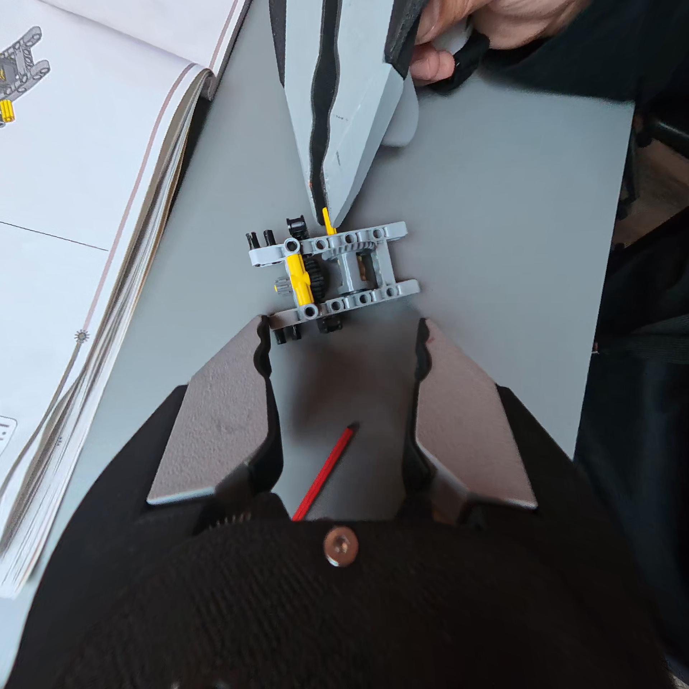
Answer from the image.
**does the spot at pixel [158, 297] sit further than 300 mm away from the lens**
No

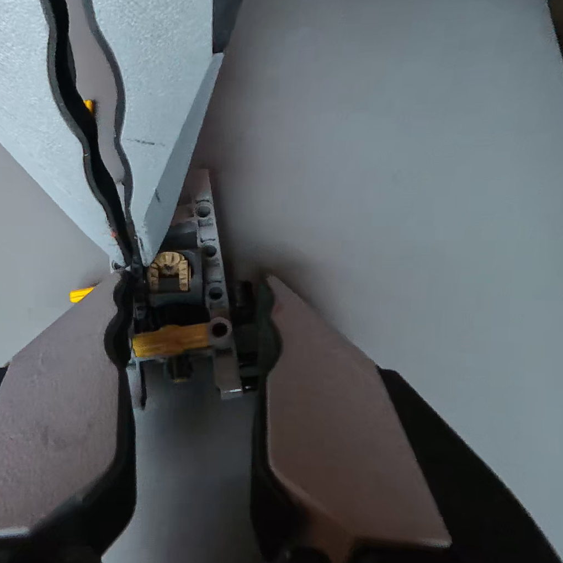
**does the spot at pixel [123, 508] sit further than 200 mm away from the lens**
No

